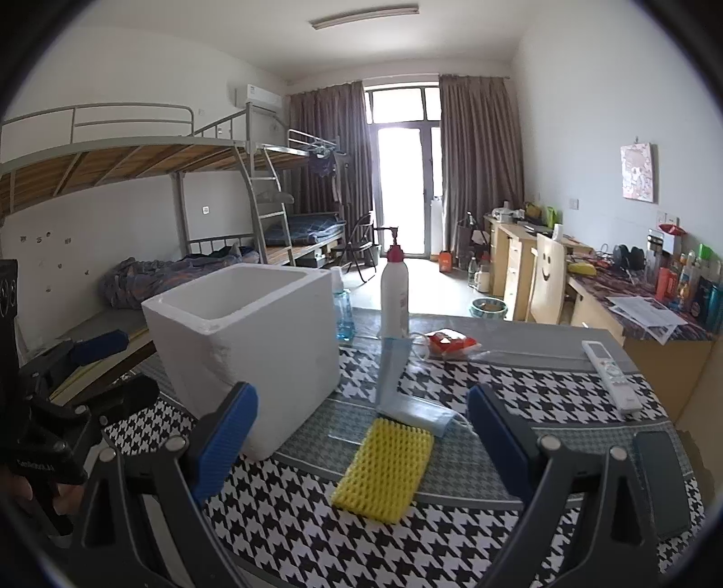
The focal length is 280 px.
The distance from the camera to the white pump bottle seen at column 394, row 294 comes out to 39.5 centimeters.
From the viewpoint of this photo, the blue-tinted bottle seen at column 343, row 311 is 47.9 centimeters away.
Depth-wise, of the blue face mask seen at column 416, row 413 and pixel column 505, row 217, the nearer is the blue face mask seen at column 416, row 413.
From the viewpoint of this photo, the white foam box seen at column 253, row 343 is 22.2 centimeters away.
